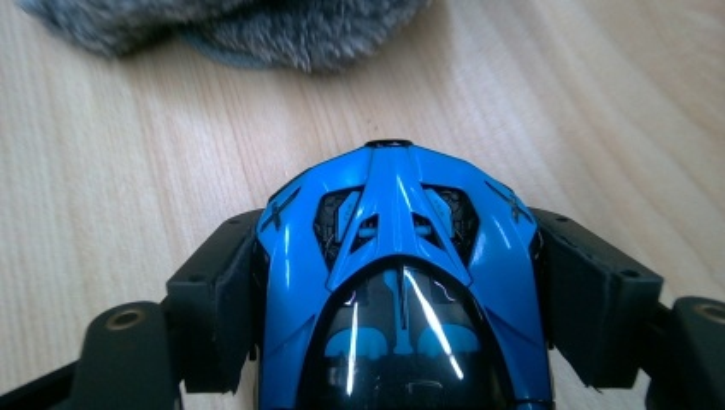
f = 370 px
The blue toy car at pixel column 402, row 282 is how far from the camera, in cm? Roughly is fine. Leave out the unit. 7
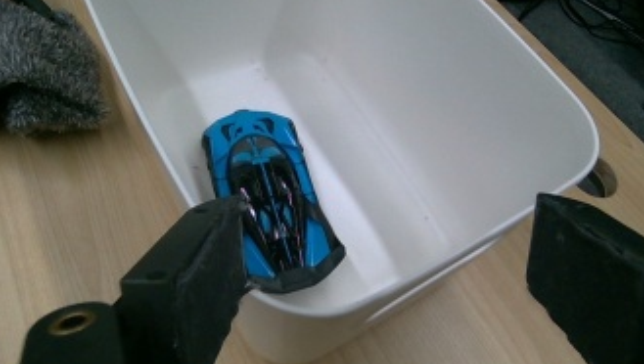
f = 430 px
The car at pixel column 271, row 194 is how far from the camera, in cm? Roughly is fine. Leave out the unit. 28
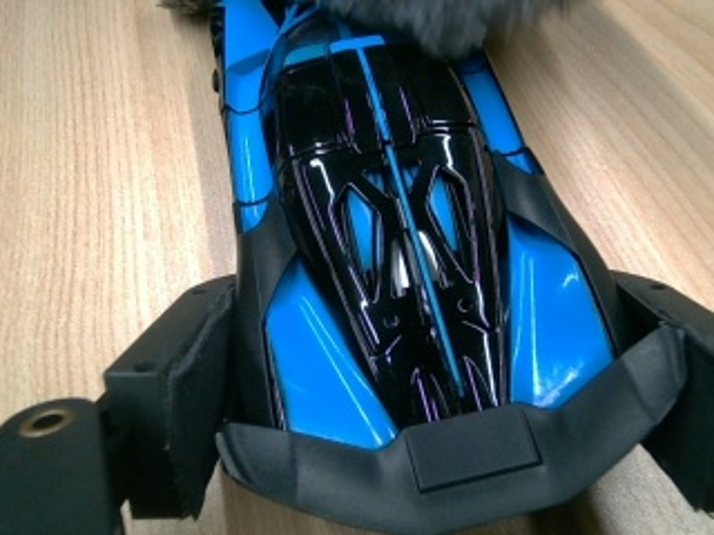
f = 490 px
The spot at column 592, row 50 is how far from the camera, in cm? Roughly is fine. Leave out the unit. 15
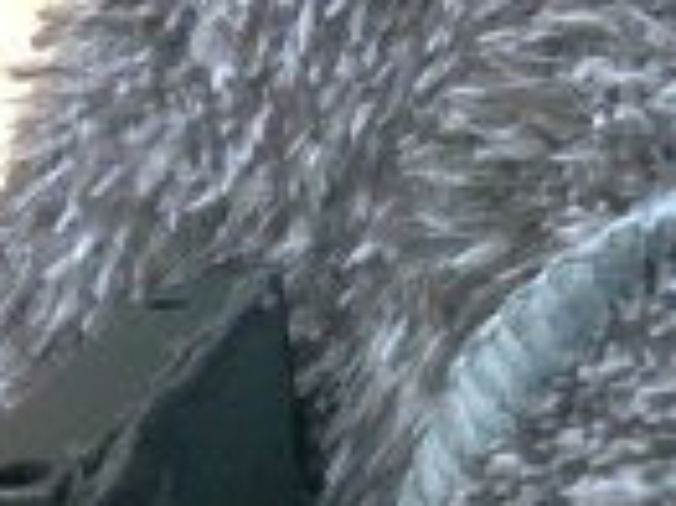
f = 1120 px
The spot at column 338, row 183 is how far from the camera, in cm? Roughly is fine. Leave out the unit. 11
